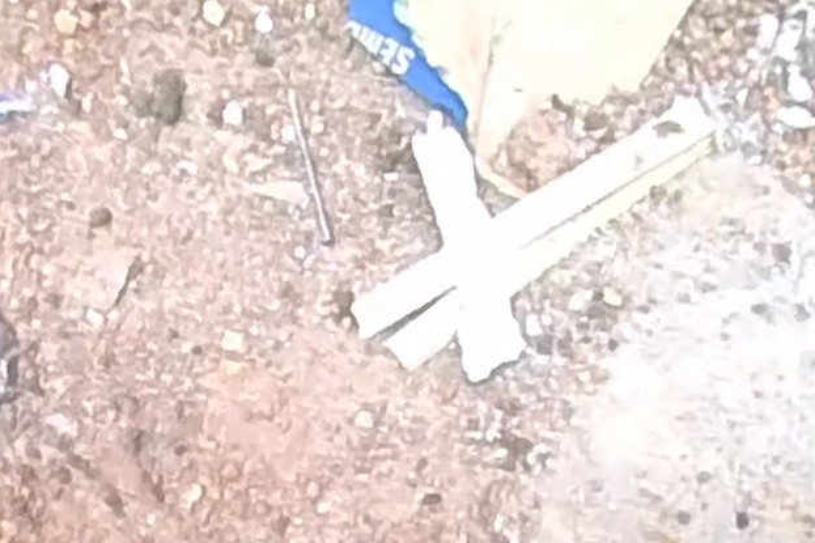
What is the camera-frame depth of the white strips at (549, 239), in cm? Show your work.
Opposite edges: (367, 338), (712, 121)
Physical span across the line of sight ~ 18.2 cm
Span in pixels = sqrt((712 - 367)**2 + (338 - 121)**2) = 408 px
Focal length ~ 1040 px
Depth = focal length * physical span / span in pixels = 1040 * 18.2 / 408 = 46.4 cm
